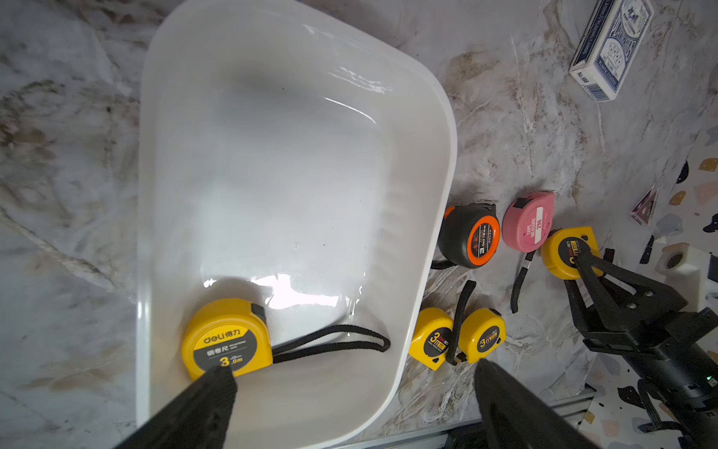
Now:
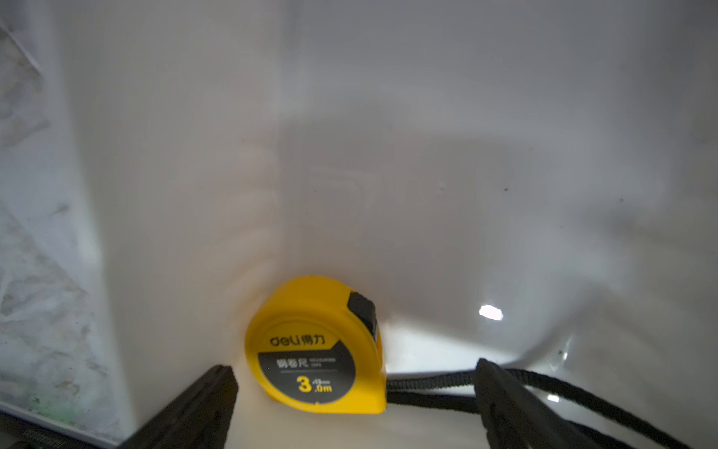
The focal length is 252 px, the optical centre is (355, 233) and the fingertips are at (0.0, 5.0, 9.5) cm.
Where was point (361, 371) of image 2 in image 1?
[260, 344]
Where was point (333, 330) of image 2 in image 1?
[244, 325]
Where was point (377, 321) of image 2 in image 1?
[266, 316]
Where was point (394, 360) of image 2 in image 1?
[275, 337]
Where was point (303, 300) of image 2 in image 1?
[225, 313]
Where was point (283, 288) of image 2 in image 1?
[207, 309]
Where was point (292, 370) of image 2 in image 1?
[217, 355]
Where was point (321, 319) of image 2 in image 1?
[237, 321]
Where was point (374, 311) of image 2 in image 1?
[264, 311]
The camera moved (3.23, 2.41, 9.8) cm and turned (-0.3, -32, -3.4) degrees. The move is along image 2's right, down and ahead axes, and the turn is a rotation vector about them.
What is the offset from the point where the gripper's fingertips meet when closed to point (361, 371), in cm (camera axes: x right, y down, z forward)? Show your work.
Match in image 1: (260, 344)
Lens distortion: small
Corrected for the turn = (260, 344) rotated by (0.3, 32, 3.4) degrees = (399, 335)
Shift in x = 399 - 361 = 38 px
Pixels from centre = 399 - 355 = 44 px
Depth = (focal length * move right - pixels from centre * move ahead) / shift = (252 * 3.23 - 44 * 9.8) / 38 = (813.96 - 431.2) / 38 = 382.76 / 38 = 10.1 cm
Right of the camera ~ 0.2 cm
Down from the camera ~ 5.2 cm
From the fingertips = (right, down, depth) - fingertips = (0.2, 5.2, 10.1) - (0.0, 5.0, 9.5) = (0.2, 0.2, 0.6) cm
Between the fingers? yes
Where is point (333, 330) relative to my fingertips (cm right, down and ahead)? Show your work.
Match in image 1: (244, 325)
Lens distortion: small
Corrected for the turn = (244, 325) rotated by (0.3, 32, 3.4) degrees = (387, 314)
Shift in x = 387 - 333 = 54 px
Pixels from centre = 387 - 355 = 32 px
Depth = (focal length * move right - pixels from centre * move ahead) / shift = (252 * 3.23 - 32 * 9.8) / 54 = (813.96 - 313.6) / 54 = 500.36 / 54 = 9.3 cm
Right of the camera ~ -0.8 cm
Down from the camera ~ 3.3 cm
From the fingertips = (right, down, depth) - fingertips = (-0.8, 3.3, 9.3) - (0.0, 5.0, 9.5) = (-0.8, -1.7, -0.2) cm
Between the fingers? maybe
